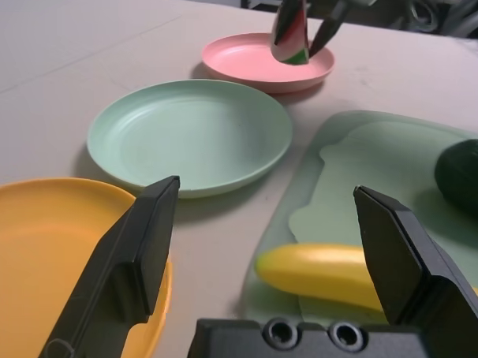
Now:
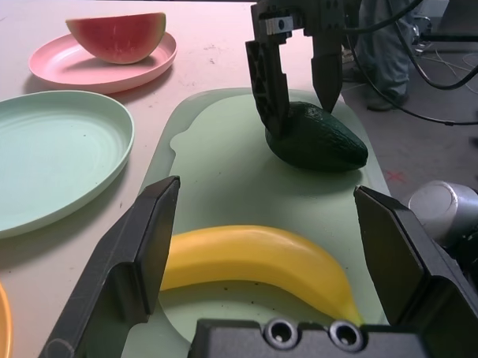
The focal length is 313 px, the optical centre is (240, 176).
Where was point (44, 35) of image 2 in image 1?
[212, 32]
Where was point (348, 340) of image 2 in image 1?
on the gripper
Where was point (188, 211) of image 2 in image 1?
[333, 224]
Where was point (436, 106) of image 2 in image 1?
out of view
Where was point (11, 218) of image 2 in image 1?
hidden
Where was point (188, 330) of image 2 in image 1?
hidden
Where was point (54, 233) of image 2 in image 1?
[205, 206]
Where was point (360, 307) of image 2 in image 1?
out of view
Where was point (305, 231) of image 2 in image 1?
hidden
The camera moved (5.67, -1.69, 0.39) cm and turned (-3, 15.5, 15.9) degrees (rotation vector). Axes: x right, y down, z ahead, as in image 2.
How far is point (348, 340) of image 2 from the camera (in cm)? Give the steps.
In image 1: it moves with the camera, so can't triangulate
Depth by eye ≈ 6.0 cm
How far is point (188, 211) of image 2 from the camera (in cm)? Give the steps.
In image 1: (333, 224)
Lens distortion: small
With the camera's turn undone = (333, 224) rotated by (3, -15.5, -15.9) degrees = (253, 191)
Parallax in x = 253 − 188 = 65 px
Pixels from centre = 253 − 240 = 13 px
Depth = (focal length × move right − pixels from centre × move ahead) / parallax = (313 × 5.67 − 13 × 0.39) / 65 = (1774.71 − 5.07) / 65 = 1769.64 / 65 = 27.2 cm
